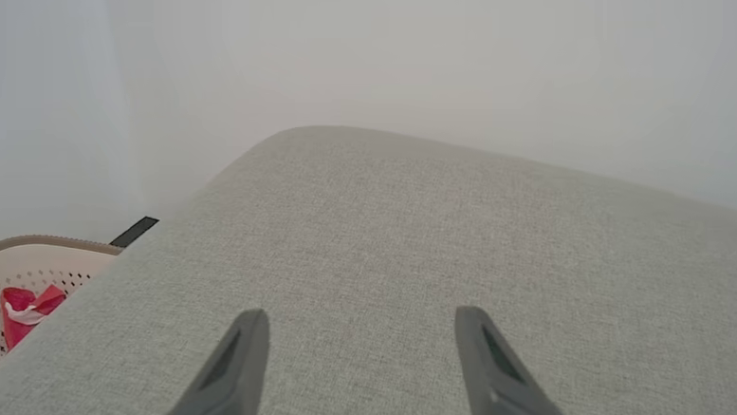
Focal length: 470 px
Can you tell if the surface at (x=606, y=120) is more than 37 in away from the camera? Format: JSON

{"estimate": false}

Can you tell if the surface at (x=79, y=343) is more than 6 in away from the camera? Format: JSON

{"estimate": true}

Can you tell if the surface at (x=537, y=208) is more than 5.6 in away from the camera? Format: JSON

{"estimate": true}

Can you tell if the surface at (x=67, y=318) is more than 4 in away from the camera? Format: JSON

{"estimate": true}

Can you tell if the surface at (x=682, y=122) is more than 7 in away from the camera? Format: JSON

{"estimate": true}

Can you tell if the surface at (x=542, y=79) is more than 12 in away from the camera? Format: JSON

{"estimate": true}

